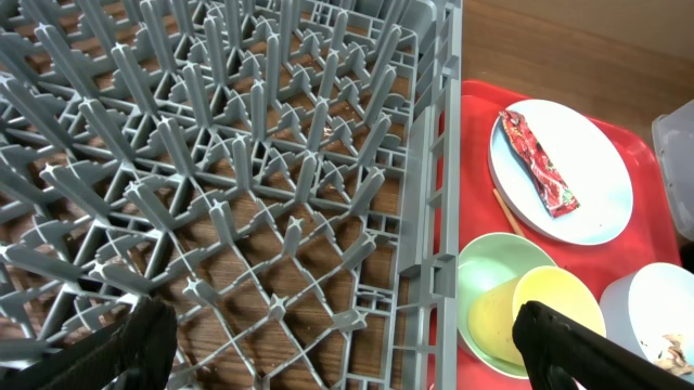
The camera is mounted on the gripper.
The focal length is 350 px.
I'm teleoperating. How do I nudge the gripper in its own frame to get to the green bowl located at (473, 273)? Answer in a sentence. You'd move 12.3 cm to the right, 14.7 cm down and 20.5 cm forward.
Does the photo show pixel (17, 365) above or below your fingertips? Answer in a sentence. Pixel (17, 365) appears below the fingertips in the photo.
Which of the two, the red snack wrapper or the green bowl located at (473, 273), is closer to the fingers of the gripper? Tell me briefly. closer: the green bowl
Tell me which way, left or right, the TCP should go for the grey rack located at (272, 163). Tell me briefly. left
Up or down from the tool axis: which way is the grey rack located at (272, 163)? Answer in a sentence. In the gripper's own frame, pointing straight at the grey rack located at (272, 163) requires the gripper to move down.
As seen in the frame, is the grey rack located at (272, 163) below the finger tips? No.
